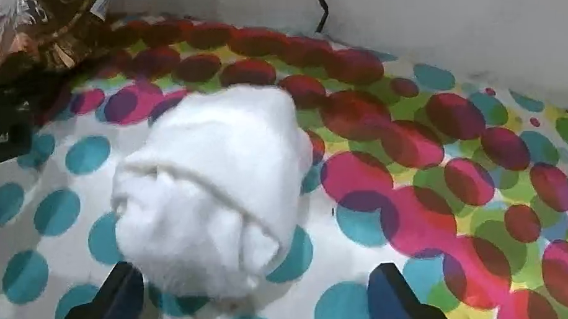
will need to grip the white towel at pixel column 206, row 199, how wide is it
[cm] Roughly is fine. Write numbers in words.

five centimetres

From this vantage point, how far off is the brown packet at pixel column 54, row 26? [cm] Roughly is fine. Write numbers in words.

eighteen centimetres

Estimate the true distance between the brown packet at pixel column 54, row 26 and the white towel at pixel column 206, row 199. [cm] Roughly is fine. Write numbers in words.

sixteen centimetres

